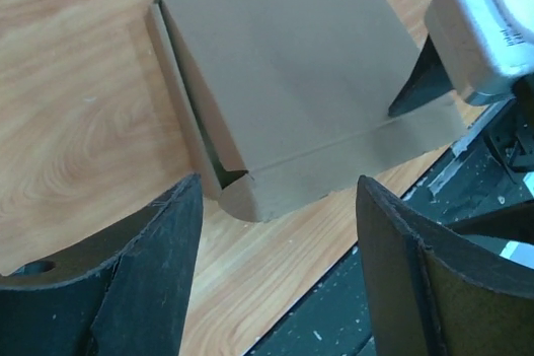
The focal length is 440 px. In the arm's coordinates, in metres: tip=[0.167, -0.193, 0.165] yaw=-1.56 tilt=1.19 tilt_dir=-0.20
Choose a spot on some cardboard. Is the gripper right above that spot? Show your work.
Cardboard: at (288, 57)
Spot straight below the gripper: (164, 210)
Error right in the image ≈ 0.062 m
Error up in the image ≈ 0.101 m
Image right, in the arm's axes = (cos(yaw), sin(yaw)) = (cos(-1.56), sin(-1.56)) = (0.011, -1.000)
Image up, in the arm's axes = (-sin(yaw), cos(yaw)) = (1.000, 0.011)
Move = error right · image right + error up · image up = 0.062 · (0.011, -1.000) + 0.101 · (1.000, 0.011) = (0.102, -0.061) m
Target = tip + move = (0.167, -0.193) + (0.102, -0.061) = (0.269, -0.254) m
Distance to move = √(0.102² + (-0.061)²) = 0.119 m
Lined up (within 0.02 m)? 0.119 ≥ 0.02, so no
